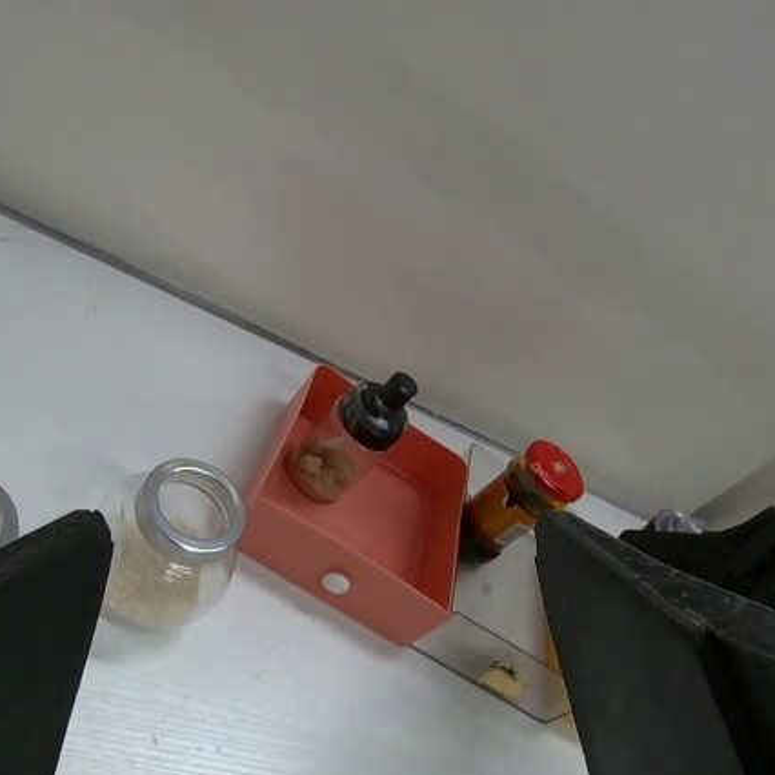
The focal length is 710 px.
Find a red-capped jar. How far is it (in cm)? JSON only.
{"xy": [539, 483], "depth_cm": 61.7}
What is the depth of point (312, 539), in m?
0.53
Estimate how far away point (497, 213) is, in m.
0.66
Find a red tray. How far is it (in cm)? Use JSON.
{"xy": [341, 546], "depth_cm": 52.8}
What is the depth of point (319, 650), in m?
0.55
